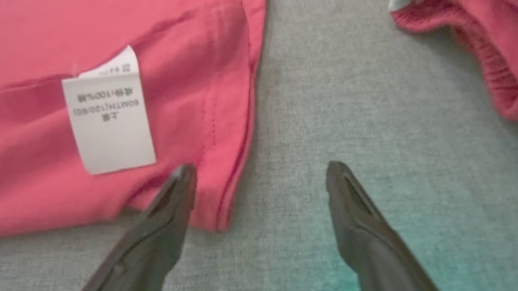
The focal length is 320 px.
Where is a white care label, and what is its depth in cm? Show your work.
Location: (105, 98)
Edges: (98, 66), (118, 169)
Span in the image = √((118 − 98)² + (169 − 66)²) = 105 px
Real span ≈ 3.8 cm
Distance = focal length × real span ÷ span in the image = 320 × 3.8 ÷ 105 = 11.6 cm
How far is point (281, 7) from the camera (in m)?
0.186
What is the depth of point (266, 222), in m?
0.116
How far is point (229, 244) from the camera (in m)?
0.113
